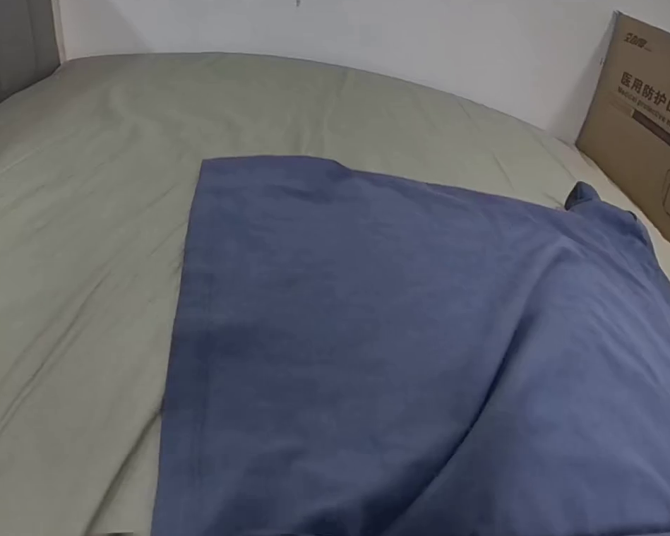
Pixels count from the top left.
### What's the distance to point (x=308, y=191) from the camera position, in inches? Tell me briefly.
The depth of point (x=308, y=191) is 13.4 inches.

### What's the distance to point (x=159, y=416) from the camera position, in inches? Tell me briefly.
The depth of point (x=159, y=416) is 6.3 inches.

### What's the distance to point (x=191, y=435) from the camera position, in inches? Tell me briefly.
The depth of point (x=191, y=435) is 6.2 inches.

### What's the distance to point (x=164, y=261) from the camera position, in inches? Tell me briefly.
The depth of point (x=164, y=261) is 9.8 inches.

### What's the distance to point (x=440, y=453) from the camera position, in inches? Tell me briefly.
The depth of point (x=440, y=453) is 7.2 inches.

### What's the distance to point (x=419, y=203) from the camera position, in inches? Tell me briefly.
The depth of point (x=419, y=203) is 15.0 inches.

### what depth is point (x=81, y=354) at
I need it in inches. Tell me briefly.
The range from the camera to point (x=81, y=354) is 6.9 inches.

